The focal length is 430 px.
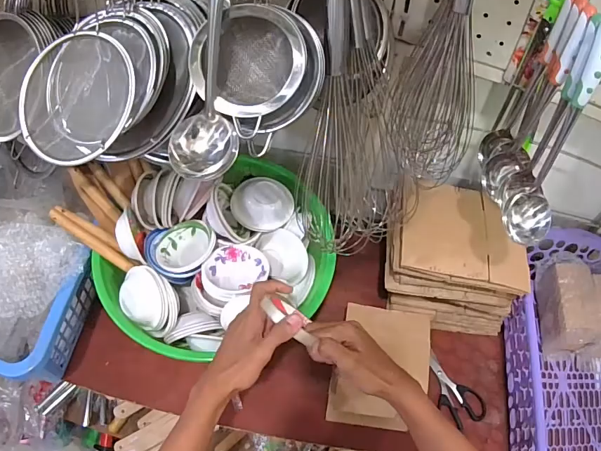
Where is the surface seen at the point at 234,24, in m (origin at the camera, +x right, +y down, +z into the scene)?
(-0.058, -0.189, 0.370)

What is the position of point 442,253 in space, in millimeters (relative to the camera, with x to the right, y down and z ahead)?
(194, 36, 570)

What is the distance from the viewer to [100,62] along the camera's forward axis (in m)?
0.35

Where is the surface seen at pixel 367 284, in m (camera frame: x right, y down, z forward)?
(0.119, 0.101, 0.748)

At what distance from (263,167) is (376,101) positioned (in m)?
0.24

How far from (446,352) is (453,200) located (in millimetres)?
248

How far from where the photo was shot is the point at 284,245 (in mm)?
610

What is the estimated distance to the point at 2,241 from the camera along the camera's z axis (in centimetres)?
52.9

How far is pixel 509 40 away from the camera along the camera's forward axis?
17.46 inches

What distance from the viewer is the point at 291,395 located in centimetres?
60.1

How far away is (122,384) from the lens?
1.986 feet

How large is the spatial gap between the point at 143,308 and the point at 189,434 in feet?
0.66

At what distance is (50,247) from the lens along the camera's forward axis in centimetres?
56.4

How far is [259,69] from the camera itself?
36.4cm

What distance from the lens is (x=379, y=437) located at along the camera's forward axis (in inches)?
23.13

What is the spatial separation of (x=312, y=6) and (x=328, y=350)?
13.42 inches

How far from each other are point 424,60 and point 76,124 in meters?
0.39
